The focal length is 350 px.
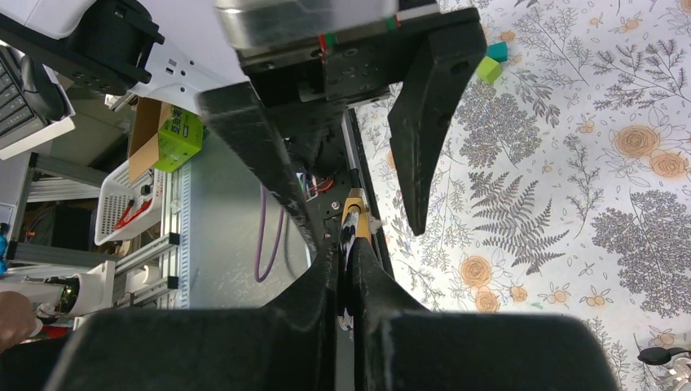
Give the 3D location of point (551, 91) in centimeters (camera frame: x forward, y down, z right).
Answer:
(46.9, -14.5, 27.1)

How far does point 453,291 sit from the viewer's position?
469 millimetres

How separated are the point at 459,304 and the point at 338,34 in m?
0.416

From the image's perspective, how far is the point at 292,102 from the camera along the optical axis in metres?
0.174

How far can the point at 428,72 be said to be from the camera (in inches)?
5.44

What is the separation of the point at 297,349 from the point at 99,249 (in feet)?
8.789

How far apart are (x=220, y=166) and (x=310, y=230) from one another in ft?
2.324

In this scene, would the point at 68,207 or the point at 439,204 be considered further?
the point at 68,207

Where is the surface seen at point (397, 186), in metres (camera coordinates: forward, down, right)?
(0.560, -0.021, 0.077)

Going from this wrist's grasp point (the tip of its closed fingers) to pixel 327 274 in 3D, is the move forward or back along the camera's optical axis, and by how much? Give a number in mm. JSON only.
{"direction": "back", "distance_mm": 50}

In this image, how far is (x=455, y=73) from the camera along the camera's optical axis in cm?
14.0

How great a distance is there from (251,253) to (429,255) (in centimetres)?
36.5

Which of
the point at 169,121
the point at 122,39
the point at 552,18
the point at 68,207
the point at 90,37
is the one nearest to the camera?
the point at 90,37

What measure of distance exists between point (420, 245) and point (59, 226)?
101.49 inches

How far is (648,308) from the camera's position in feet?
1.176

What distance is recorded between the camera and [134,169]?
84.3 cm

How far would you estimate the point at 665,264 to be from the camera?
36.0 cm

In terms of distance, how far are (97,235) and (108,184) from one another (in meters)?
0.204

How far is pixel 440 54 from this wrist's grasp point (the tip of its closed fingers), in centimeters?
8.2

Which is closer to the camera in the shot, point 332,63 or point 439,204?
point 332,63

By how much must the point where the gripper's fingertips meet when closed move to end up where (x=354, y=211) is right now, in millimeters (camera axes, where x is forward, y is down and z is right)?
(46, -12, 4)

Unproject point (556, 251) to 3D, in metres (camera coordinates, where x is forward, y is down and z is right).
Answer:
(0.416, 0.062, 0.247)

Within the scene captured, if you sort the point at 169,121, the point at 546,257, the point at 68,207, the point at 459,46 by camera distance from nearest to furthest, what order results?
the point at 459,46
the point at 546,257
the point at 169,121
the point at 68,207

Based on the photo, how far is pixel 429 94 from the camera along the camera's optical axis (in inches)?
5.81

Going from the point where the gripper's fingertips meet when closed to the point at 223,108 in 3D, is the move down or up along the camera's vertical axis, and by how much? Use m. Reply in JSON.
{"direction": "up", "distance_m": 0.051}

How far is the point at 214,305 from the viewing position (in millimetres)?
717
